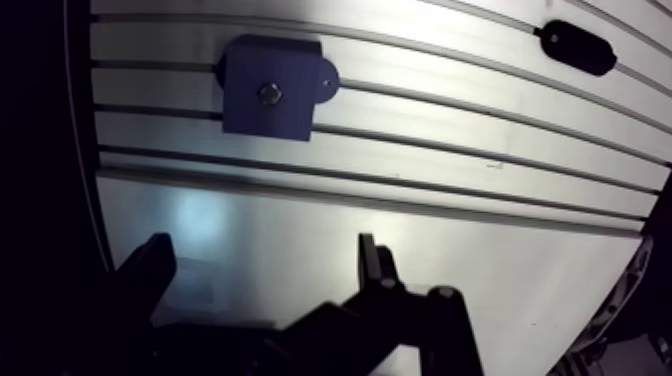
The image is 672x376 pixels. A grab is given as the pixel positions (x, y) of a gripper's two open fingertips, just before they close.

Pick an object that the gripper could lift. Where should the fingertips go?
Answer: [[222, 80], [325, 90]]

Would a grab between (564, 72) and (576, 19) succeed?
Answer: Yes

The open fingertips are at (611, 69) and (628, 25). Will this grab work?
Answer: No

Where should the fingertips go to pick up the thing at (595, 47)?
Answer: [[567, 77], [588, 19]]

